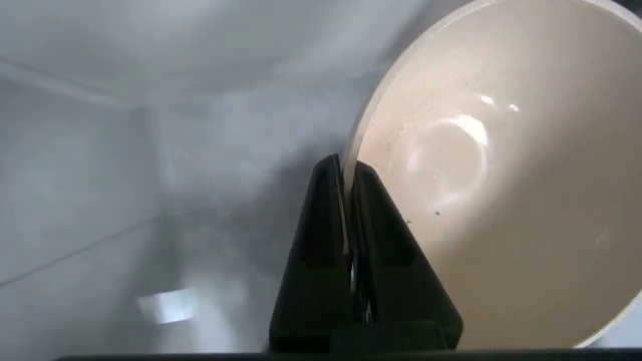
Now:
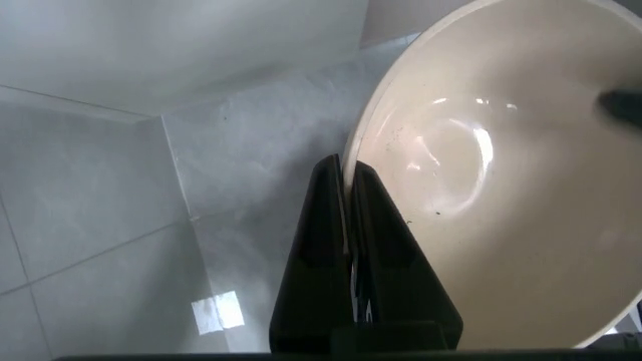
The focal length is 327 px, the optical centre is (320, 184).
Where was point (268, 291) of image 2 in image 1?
[246, 292]
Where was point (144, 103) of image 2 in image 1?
[146, 96]
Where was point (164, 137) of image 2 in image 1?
[153, 128]
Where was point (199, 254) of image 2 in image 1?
[178, 250]
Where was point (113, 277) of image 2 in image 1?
[99, 274]
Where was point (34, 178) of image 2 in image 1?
[28, 168]
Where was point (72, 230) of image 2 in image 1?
[62, 224]
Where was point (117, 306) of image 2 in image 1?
[101, 305]
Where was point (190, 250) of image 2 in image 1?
[170, 246]
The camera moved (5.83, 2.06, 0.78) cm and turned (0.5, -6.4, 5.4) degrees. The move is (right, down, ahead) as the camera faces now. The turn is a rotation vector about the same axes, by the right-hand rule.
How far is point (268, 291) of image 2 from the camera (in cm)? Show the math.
In image 1: (246, 292)
Lens distortion: small
Corrected for the turn = (246, 292) rotated by (-0.5, 6.4, -5.4) degrees = (294, 298)
Disparity in x = 294 - 268 = 26 px
Pixels from centre = 294 - 320 = -26 px
Depth = (focal length * move right - pixels from centre * move ahead) / disparity = (327 * 5.83 - (-26) * 0.78) / 26 = (1906.41 - (-20.28)) / 26 = 1926.69 / 26 = 74.1 cm
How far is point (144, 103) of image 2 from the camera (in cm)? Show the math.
In image 1: (146, 96)
Lens distortion: small
Corrected for the turn = (146, 96) rotated by (-0.5, 6.4, -5.4) degrees = (184, 118)
Disparity in x = 184 - 144 = 40 px
Pixels from centre = 184 - 320 = -136 px
Depth = (focal length * move right - pixels from centre * move ahead) / disparity = (327 * 5.83 - (-136) * 0.78) / 40 = (1906.41 - (-106.08)) / 40 = 2012.49 / 40 = 50.3 cm
